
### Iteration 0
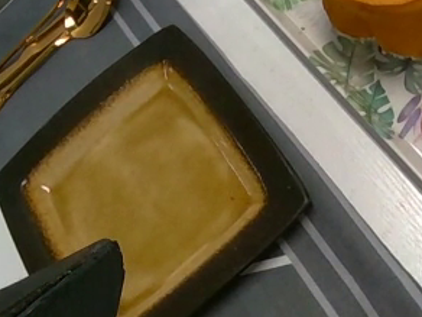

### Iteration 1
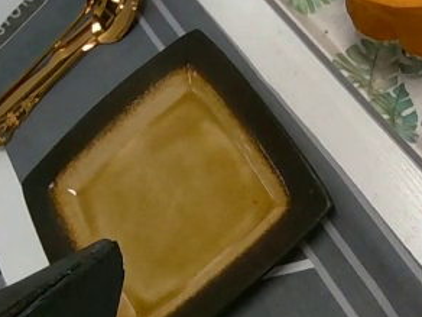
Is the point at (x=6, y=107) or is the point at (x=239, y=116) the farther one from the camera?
The point at (x=6, y=107)

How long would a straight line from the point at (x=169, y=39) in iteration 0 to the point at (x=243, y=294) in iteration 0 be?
7.9 inches

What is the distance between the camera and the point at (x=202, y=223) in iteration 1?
15.9 inches

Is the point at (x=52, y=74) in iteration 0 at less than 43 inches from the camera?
Yes

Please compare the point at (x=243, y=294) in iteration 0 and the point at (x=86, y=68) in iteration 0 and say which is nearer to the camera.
The point at (x=243, y=294) in iteration 0

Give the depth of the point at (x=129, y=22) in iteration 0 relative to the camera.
19.4 inches

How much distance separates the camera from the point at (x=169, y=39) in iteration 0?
17.4 inches

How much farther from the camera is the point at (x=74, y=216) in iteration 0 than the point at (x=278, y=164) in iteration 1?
2.9 inches

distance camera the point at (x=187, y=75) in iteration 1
17.5 inches

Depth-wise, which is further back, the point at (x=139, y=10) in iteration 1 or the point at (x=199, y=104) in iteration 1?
The point at (x=139, y=10) in iteration 1

